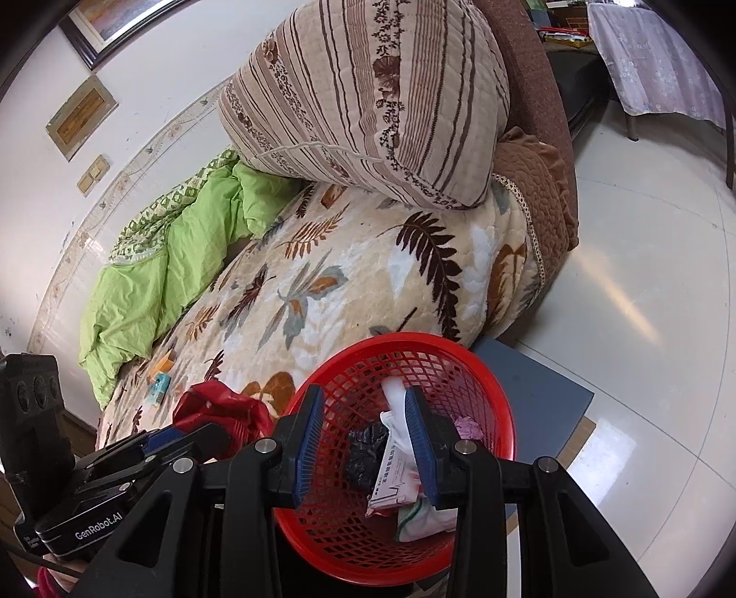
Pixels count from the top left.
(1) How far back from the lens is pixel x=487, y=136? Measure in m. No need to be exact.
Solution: 0.23 metres
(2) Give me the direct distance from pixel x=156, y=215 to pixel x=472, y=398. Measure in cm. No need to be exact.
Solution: 111 centimetres
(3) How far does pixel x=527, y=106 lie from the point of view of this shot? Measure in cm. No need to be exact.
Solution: 33 centimetres
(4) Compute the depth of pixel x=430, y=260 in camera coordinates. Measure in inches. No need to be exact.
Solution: 12 inches
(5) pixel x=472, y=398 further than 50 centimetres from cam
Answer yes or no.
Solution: no
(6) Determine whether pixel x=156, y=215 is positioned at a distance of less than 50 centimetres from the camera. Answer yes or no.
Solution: no
